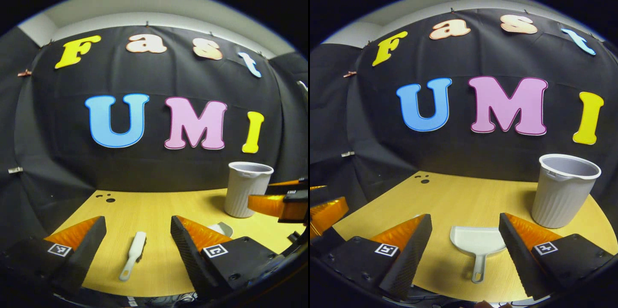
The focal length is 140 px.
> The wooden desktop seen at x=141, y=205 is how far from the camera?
0.561 m
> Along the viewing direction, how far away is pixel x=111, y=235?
0.344 m
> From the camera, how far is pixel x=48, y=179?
0.553 m
